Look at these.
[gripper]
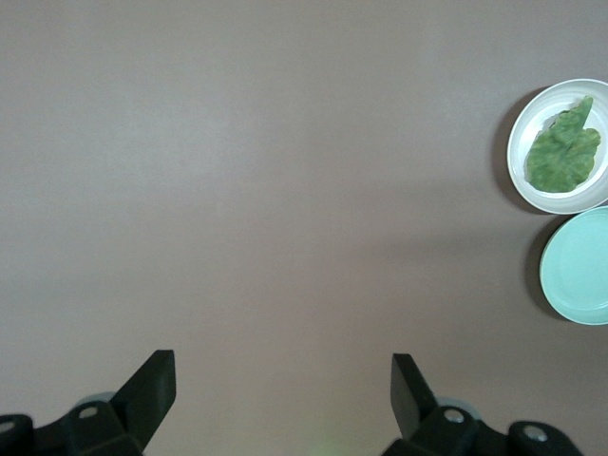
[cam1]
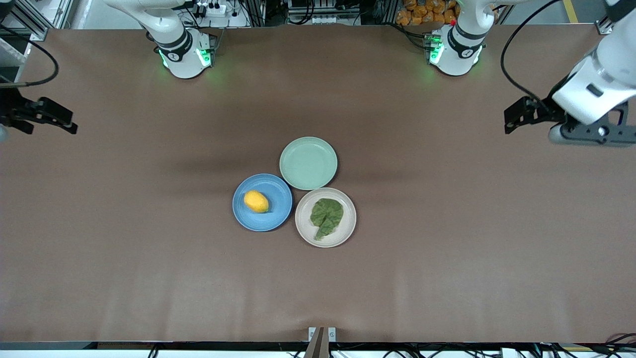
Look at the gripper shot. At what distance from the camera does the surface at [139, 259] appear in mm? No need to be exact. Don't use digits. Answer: Six hundred ten millimetres.
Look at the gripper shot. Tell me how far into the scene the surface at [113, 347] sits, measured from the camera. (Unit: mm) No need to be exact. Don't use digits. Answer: Six hundred forty millimetres.
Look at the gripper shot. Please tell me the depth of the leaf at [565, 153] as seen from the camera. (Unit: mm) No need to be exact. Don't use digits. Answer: Five hundred fifty-nine millimetres.
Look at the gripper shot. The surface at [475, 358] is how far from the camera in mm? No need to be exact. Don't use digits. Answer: Six hundred forty-one millimetres.
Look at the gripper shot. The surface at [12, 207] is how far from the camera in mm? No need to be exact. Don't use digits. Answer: Five hundred ninety-three millimetres.
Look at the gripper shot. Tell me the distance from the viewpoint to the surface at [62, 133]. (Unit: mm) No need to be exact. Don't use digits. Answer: Five hundred seventy-one millimetres.
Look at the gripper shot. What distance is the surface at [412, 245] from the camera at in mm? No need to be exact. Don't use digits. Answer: Six hundred four millimetres.
